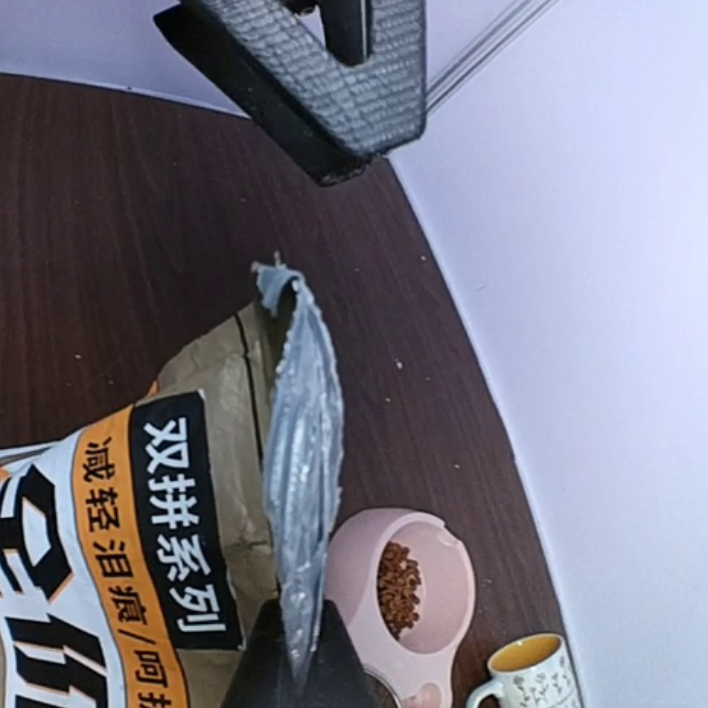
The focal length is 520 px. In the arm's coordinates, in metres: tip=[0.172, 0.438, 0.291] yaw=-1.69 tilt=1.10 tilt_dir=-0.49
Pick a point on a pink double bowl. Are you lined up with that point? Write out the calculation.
Pink double bowl: pixel (414, 663)
Spot straight below the gripper: (56, 616)
Offset right in the picture: about 0.274 m
Offset up in the picture: about -0.030 m
Picture right, in the arm's axes = (cos(yaw), sin(yaw)) = (cos(-1.69), sin(-1.69)) = (-0.119, -0.993)
Picture up, in the arm's axes = (-sin(yaw), cos(yaw)) = (0.993, -0.119)
Move = offset right * picture right + offset up * picture up = 0.274 * (-0.119, -0.993) + (-0.030) * (0.993, -0.119) = (-0.062, -0.269) m
Target = tip + move = (0.172, 0.438) + (-0.062, -0.269) = (0.110, 0.169) m
Distance to move = sqrt((-0.062)^2 + (-0.269)^2) = 0.276 m
Lined up (within 0.02 m)? 0.276 >= 0.02, so no
